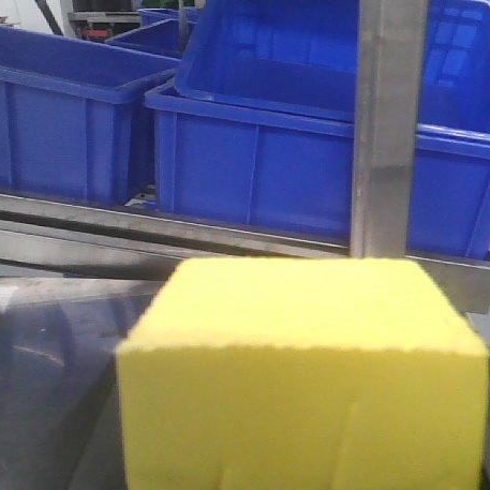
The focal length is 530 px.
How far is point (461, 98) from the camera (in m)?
0.884
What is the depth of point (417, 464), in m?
0.079
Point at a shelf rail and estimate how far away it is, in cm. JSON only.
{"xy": [174, 232], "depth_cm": 67.0}
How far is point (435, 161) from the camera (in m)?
0.635
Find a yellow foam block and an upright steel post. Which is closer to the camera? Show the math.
Yellow foam block: at (302, 386), depth ≈ 7.3 cm
Upright steel post: at (389, 118), depth ≈ 55.6 cm
Compare the depths: 7.3 < 55.6
Closer to the camera: yellow foam block
